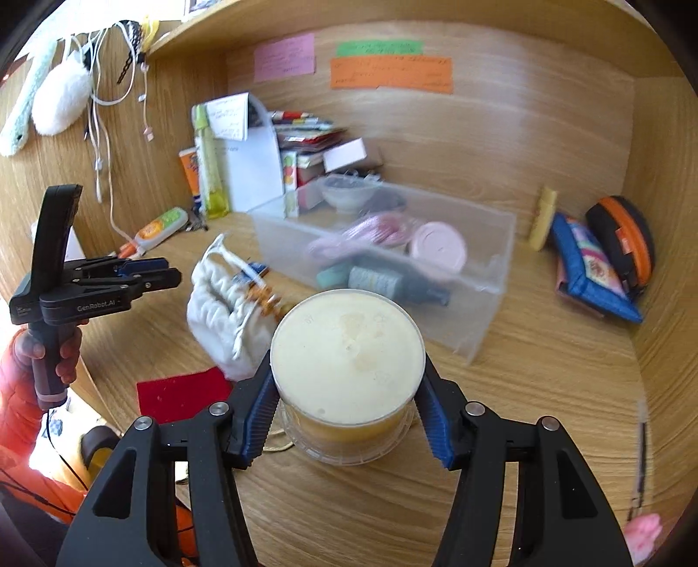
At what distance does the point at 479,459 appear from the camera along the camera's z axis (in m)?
0.052

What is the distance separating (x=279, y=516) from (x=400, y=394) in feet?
0.392

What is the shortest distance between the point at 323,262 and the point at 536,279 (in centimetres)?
27.1

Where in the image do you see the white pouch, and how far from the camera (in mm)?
(218, 305), 158 mm

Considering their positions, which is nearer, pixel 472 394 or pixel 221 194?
pixel 472 394

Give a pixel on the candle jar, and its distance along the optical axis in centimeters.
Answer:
[347, 375], 8.4 centimeters

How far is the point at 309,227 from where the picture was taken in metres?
0.231

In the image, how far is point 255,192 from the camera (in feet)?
1.409

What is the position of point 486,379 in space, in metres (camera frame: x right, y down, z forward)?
(0.114, 0.072, 0.187)

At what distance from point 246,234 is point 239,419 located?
1.200 ft

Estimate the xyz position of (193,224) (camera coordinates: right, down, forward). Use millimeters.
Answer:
(-270, -117, 417)

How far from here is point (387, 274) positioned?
20.8 centimetres

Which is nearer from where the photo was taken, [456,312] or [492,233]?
[456,312]

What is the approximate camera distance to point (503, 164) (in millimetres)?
335

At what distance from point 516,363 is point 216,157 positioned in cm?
52.6

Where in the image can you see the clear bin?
(480, 305)

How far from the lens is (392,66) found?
1.031 ft

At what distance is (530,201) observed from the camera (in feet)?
1.124

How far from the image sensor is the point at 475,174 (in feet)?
1.204

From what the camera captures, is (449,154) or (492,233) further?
(449,154)
